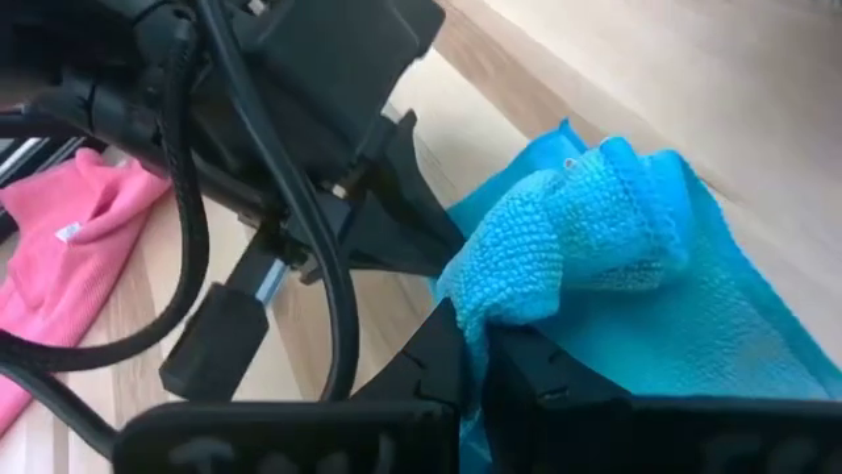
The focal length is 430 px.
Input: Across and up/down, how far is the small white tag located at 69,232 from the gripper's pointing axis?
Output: 30.8 cm to the left, then 6.3 cm down
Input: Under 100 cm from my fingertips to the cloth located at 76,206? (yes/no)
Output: yes
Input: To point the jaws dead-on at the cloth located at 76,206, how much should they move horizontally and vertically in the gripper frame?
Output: 31.0 cm to the left, then 4.5 cm down
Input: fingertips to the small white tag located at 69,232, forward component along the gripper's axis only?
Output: ~23.7 cm
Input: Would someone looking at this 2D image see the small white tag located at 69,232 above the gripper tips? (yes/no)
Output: yes
